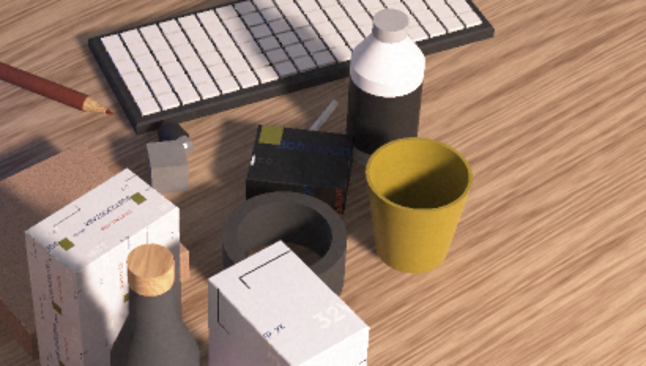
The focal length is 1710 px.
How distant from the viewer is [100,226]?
120.8 centimetres

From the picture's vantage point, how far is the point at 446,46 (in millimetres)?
1598

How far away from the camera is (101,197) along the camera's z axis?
1.228 metres

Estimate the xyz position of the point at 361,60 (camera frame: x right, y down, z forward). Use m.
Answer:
(0.032, -0.102, 1.425)

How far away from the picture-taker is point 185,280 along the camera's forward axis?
4.541 ft

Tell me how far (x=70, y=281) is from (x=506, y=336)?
0.366 metres

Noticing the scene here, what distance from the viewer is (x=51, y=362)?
1.287 metres

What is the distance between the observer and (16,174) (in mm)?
1418

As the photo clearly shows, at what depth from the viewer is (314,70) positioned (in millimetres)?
1556

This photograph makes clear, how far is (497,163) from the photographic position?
149.7 centimetres

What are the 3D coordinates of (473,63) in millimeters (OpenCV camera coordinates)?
(140, -111, 1592)

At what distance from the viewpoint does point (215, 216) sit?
1.438m

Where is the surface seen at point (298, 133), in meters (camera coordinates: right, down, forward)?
(-0.021, -0.043, 1.471)
